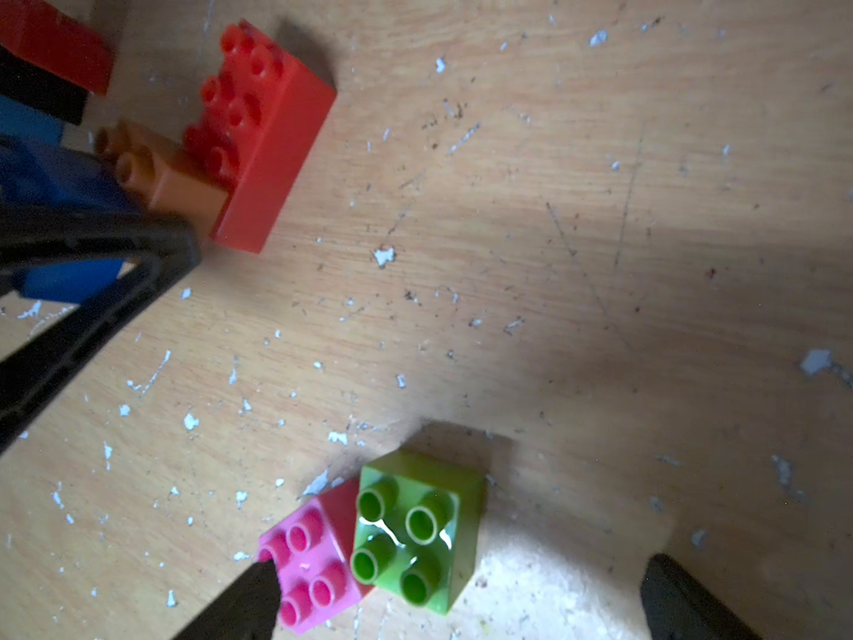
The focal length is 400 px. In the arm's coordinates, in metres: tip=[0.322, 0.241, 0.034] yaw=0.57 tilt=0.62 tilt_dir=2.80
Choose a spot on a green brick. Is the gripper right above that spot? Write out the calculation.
Green brick: at (419, 529)
Spot straight below the gripper: (470, 556)
Offset right in the image ≈ -0.011 m
Offset up in the image ≈ 0.008 m
Image right, in the arm's axes = (cos(yaw), sin(yaw)) = (cos(0.57), sin(0.57)) = (0.842, 0.540)
Image up, in the arm's axes = (-sin(yaw), cos(yaw)) = (-0.540, 0.842)
Move = offset right × image right + offset up × image up = -0.011 × (0.842, 0.540) + 0.008 × (-0.540, 0.842) = (-0.014, 0.001) m
Target = tip + move = (0.322, 0.241) + (-0.014, 0.001) = (0.308, 0.242) m
Distance to move = √((-0.014)² + 0.001²) = 0.014 m
Lined up (within 0.02 m)? 0.014 < 0.02, so yes
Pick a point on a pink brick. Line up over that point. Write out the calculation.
Pink brick: at (308, 571)
Spot straight below the gripper: (470, 556)
Offset right in the image ≈ -0.052 m
Offset up in the image ≈ -0.012 m
Image right, in the arm's axes = (cos(yaw), sin(yaw)) = (cos(0.57), sin(0.57)) = (0.842, 0.540)
Image up, in the arm's axes = (-sin(yaw), cos(yaw)) = (-0.540, 0.842)
Move = offset right × image right + offset up × image up = -0.052 × (0.842, 0.540) + (-0.012) × (-0.540, 0.842) = (-0.037, -0.038) m
Target = tip + move = (0.322, 0.241) + (-0.037, -0.038) = (0.285, 0.203) m
Distance to move = √((-0.037)² + (-0.038)²) = 0.053 m
Lined up before moving (within 0.02 m)? 0.053 ≥ 0.02, so no
